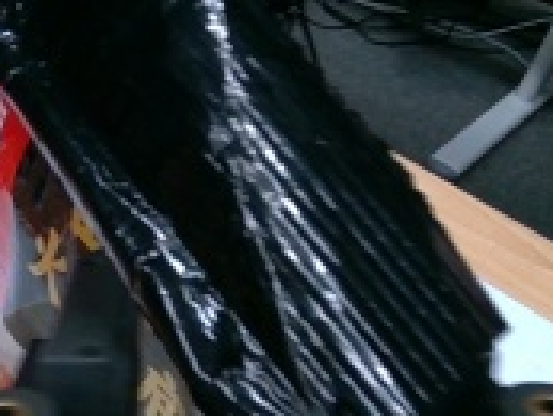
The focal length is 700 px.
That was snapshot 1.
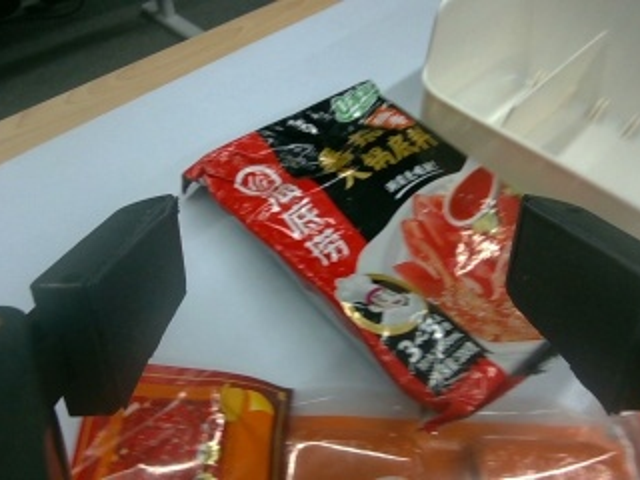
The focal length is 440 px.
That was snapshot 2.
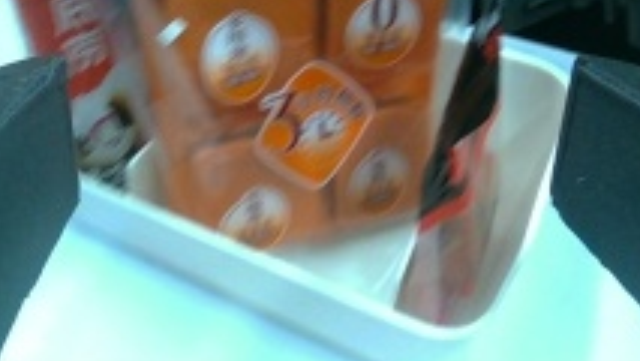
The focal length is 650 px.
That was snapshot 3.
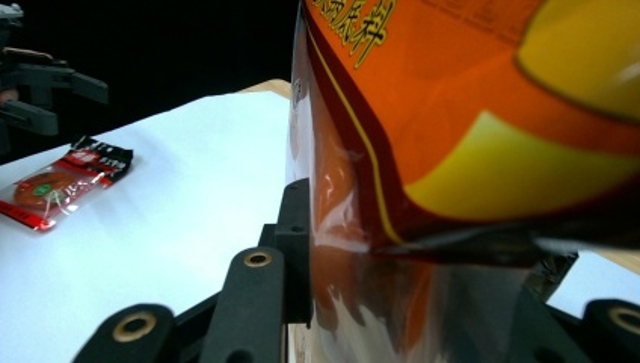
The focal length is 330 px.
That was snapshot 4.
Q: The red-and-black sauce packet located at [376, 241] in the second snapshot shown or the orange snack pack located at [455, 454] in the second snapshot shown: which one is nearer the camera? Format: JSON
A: {"result": "orange snack pack"}
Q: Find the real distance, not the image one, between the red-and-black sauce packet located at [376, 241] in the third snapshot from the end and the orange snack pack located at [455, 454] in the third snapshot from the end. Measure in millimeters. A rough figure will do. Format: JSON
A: {"result_mm": 102}
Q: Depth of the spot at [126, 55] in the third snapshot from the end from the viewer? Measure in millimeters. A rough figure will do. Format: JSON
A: {"result_mm": 1535}
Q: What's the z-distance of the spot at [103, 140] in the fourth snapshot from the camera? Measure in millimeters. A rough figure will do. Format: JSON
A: {"result_mm": 525}
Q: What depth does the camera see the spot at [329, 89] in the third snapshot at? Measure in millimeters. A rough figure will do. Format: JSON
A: {"result_mm": 291}
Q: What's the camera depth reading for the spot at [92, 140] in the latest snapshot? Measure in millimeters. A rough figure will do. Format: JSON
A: {"result_mm": 499}
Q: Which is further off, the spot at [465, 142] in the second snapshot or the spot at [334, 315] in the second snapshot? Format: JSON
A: {"result": "spot at [465, 142] in the second snapshot"}
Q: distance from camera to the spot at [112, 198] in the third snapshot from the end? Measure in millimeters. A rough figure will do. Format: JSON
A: {"result_mm": 268}
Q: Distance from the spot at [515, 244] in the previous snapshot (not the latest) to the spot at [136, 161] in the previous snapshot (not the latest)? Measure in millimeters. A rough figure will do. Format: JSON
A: {"result_mm": 165}
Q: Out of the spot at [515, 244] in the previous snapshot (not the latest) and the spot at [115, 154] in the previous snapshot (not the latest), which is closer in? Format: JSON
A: {"result": "spot at [515, 244] in the previous snapshot (not the latest)"}
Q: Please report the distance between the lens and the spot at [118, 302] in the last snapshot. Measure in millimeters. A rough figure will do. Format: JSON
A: {"result_mm": 306}
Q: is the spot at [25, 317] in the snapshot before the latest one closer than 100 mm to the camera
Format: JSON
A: {"result": false}
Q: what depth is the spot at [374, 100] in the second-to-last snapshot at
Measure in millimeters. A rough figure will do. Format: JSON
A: {"result_mm": 306}
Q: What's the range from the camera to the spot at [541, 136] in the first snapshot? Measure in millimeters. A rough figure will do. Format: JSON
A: {"result_mm": 1621}
